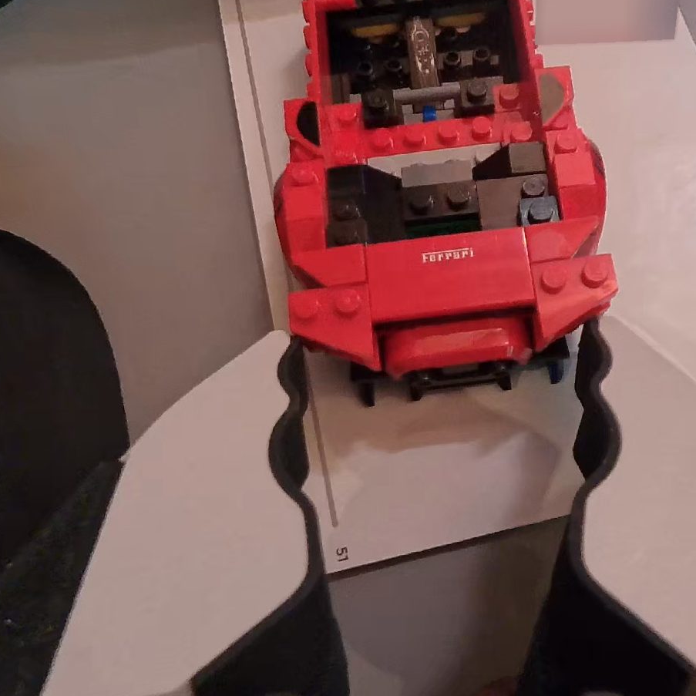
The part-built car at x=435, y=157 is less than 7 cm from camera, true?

nope

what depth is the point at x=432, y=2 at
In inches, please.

6.7 in

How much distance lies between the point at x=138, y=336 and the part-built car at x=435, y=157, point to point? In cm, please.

8.9 cm

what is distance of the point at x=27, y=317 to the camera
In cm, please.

16.3 cm

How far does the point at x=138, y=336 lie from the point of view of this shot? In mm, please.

173 mm

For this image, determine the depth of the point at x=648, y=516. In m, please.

0.074 m

